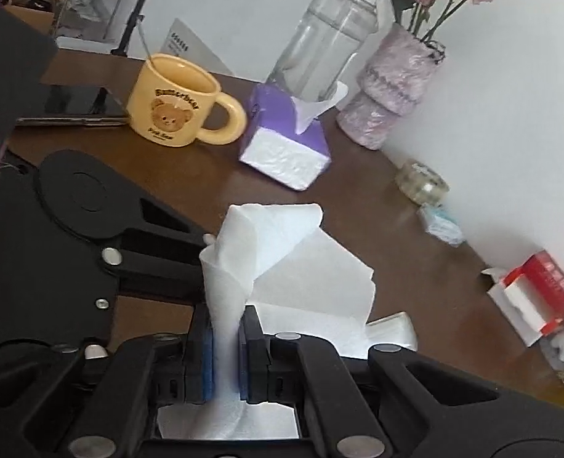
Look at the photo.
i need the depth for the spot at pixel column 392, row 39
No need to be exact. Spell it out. Seventy-seven centimetres.
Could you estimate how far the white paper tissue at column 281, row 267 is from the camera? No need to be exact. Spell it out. Fifteen centimetres.
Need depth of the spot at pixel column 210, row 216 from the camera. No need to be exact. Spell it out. Forty-five centimetres.
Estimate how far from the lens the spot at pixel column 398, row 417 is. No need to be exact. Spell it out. Eight centimetres.
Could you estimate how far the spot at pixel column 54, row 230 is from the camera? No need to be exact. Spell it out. Fourteen centimetres.
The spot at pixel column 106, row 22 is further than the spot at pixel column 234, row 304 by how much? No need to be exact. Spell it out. One hundred fifty-seven centimetres.
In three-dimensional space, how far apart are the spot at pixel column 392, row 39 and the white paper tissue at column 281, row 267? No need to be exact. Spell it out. Seventy-four centimetres.
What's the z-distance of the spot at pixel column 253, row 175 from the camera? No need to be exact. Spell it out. Fifty-six centimetres.
